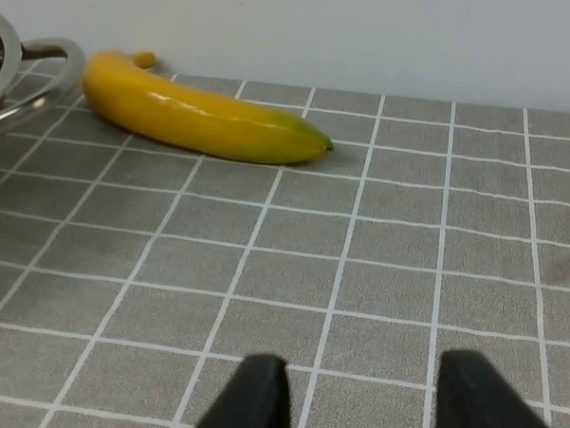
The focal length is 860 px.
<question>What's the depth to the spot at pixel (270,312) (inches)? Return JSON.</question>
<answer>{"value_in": 14.9}</answer>
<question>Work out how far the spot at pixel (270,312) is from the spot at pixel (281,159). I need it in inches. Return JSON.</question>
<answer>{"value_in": 4.9}</answer>
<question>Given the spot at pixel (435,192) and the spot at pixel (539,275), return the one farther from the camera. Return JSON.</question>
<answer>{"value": "spot at pixel (435,192)"}</answer>
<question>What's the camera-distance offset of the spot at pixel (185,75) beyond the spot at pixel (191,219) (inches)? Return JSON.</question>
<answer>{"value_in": 6.0}</answer>
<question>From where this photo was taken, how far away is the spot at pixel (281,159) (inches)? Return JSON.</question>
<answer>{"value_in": 18.9}</answer>
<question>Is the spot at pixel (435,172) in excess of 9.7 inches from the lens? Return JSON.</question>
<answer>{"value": true}</answer>
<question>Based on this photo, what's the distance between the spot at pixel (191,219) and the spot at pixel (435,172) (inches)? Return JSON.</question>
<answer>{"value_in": 5.4}</answer>
